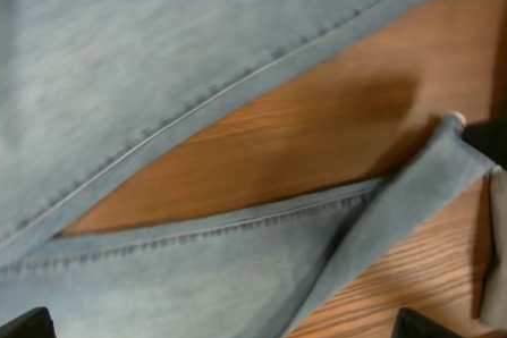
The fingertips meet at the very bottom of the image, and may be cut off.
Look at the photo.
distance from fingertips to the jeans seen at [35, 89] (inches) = 12
